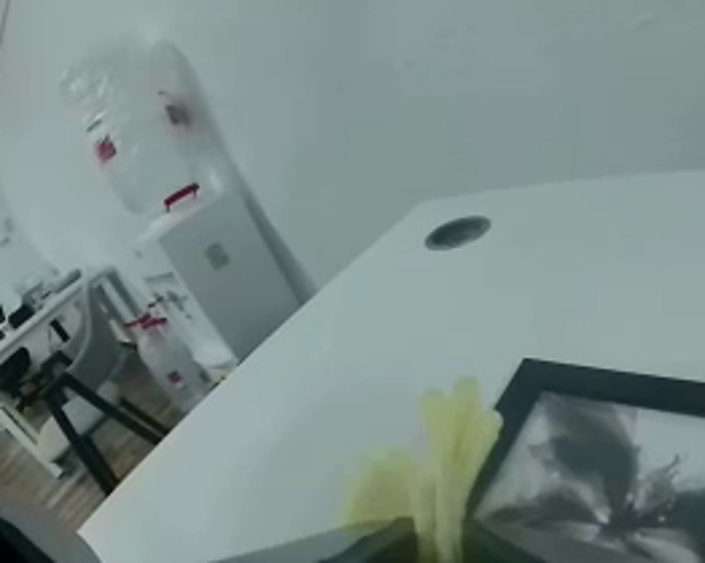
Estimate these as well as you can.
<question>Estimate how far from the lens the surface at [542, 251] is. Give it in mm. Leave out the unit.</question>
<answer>290</answer>
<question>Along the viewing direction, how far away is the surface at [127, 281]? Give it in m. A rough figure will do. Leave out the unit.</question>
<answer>2.31</answer>
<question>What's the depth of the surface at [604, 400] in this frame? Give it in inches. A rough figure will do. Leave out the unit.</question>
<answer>6</answer>
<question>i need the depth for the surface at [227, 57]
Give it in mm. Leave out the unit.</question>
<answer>930</answer>
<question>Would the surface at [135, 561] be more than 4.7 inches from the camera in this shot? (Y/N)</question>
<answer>Y</answer>
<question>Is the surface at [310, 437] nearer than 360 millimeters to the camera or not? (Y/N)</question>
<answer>Y</answer>
